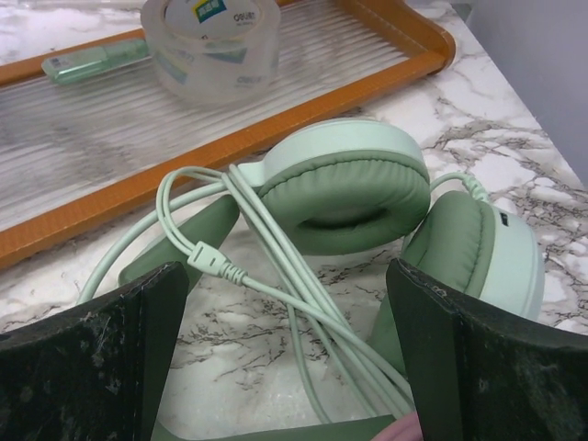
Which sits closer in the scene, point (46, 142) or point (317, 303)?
point (317, 303)

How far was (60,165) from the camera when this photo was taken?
0.27 metres

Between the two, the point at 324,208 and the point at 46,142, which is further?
the point at 46,142

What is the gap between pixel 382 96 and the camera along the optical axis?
0.35 meters

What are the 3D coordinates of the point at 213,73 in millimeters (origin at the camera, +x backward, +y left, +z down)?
(-283, 66, -118)

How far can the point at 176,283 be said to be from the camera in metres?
0.14

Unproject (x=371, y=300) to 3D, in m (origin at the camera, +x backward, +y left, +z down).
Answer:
(-0.232, -0.048, 0.050)

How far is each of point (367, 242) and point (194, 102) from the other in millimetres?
194

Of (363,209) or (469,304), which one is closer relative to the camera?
(469,304)

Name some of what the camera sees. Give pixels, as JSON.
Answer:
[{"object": "pink headset", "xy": [408, 430]}]

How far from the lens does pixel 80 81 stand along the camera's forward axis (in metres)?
0.32

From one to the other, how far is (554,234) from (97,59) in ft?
1.29

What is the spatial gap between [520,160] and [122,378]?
0.34 meters

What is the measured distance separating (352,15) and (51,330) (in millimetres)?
447

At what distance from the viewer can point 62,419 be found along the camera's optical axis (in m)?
0.07

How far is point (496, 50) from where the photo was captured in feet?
1.42

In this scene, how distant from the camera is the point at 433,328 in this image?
9.7 centimetres

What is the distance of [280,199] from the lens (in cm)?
18.3
